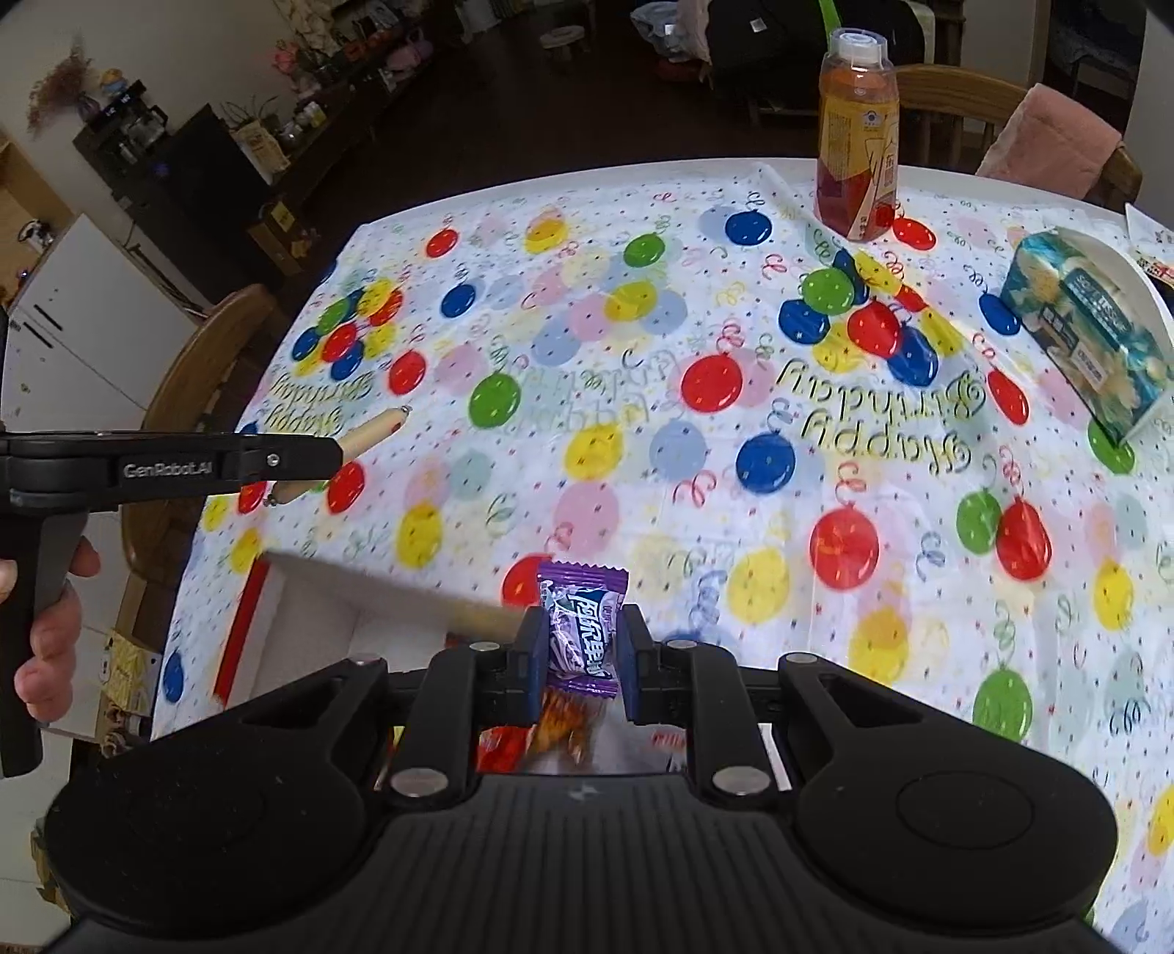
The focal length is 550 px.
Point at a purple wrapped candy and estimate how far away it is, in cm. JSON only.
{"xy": [580, 632], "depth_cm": 14.5}
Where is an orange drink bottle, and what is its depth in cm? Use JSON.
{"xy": [857, 140], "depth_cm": 31.3}
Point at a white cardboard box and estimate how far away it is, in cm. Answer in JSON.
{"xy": [309, 632], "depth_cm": 32.4}
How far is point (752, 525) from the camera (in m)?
0.323
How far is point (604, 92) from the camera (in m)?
2.049
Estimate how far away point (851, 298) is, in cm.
37.3
